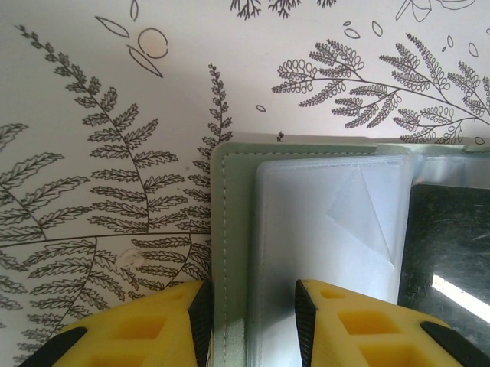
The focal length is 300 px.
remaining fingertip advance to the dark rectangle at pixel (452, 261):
2.6 centimetres
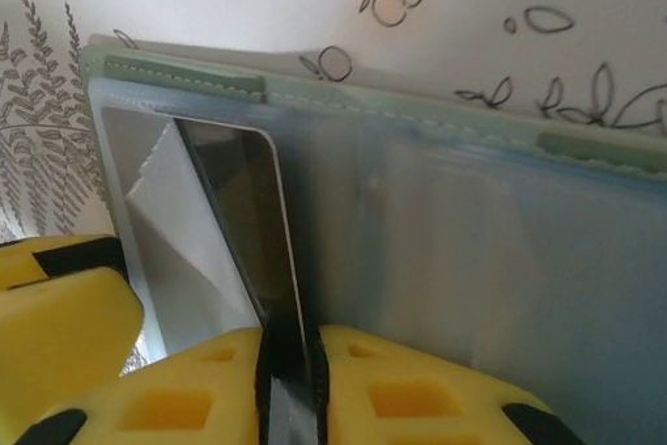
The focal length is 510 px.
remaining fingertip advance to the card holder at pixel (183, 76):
2.8 centimetres
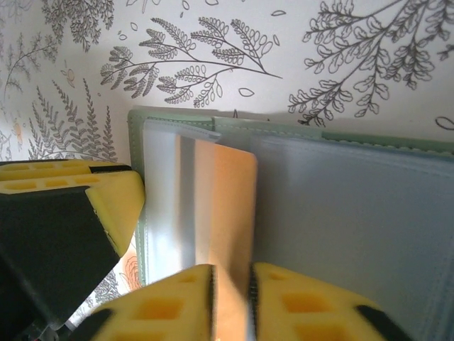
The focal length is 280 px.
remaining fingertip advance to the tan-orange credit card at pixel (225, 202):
1.5 centimetres
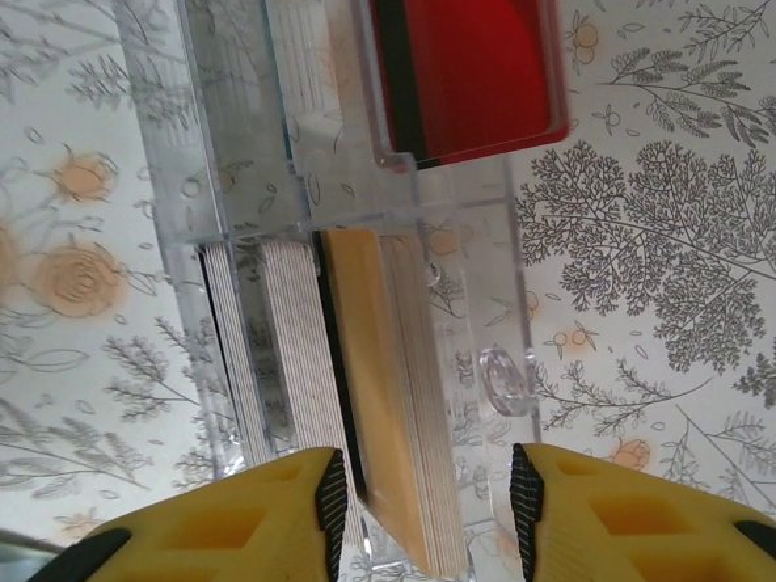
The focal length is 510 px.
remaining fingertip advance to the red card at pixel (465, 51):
5.0 centimetres
